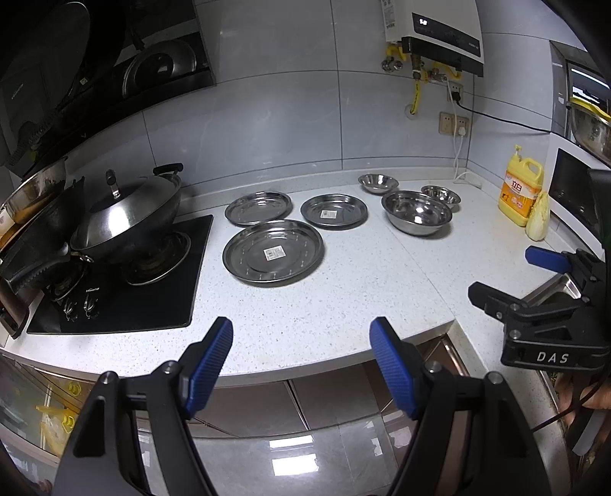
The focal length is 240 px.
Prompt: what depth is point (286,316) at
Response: 36.7 centimeters

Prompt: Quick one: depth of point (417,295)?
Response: 37.2 centimeters

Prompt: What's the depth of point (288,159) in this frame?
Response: 67.7 centimeters

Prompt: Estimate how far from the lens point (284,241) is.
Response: 52.0 centimeters

